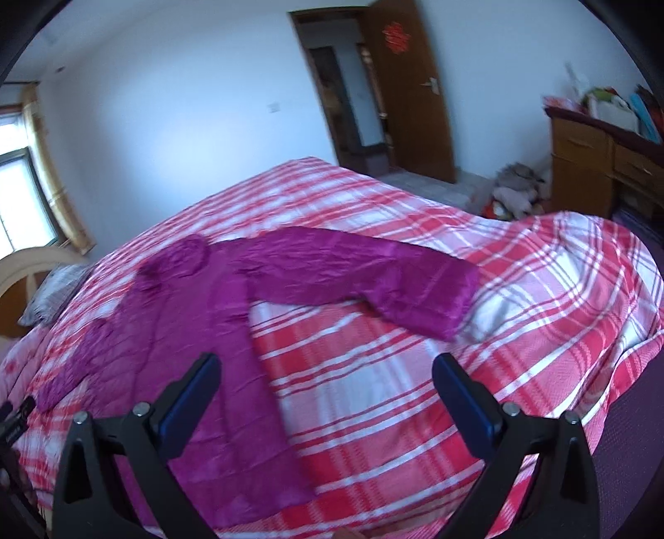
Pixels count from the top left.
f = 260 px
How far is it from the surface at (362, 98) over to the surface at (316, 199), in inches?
Just about 157.2 inches.

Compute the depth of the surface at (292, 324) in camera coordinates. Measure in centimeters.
I'd say 31.7 centimeters.

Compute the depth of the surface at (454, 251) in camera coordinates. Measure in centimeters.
The depth is 33.1 centimeters.

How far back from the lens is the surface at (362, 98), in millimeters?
Roughly 3414 millimeters from the viewpoint.

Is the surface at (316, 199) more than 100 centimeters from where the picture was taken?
No.

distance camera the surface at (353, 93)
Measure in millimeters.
Around 3323 millimeters.

